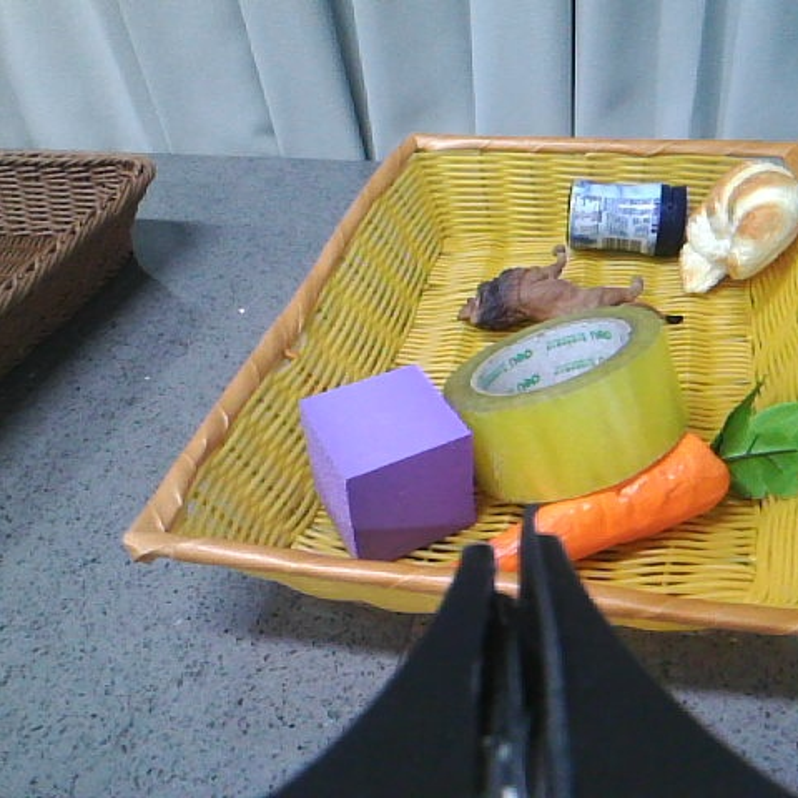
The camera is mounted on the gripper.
How far left/right must the TCP travel to sit in line with the purple block? I need it in centimeters.
Left by 4.8 centimetres
Horizontal alignment with the toy carrot located at (760, 456) requires moving which way, left or right?
Right
How far is the orange carrot located at (687, 482) from me, looking through this camera? I need it in centimeters.
35.9 centimetres
How far sideways must you move the gripper to be aligned with the orange carrot located at (687, 482)? I need it in centimeters.
Right by 7.8 centimetres
Test item: indicate whether the tape is located left or right of the gripper.
Right
How far in the gripper's pointing direction does the toy carrot located at (760, 456) lie beyond the fingertips? I need it in centimeters.
24.7 centimetres
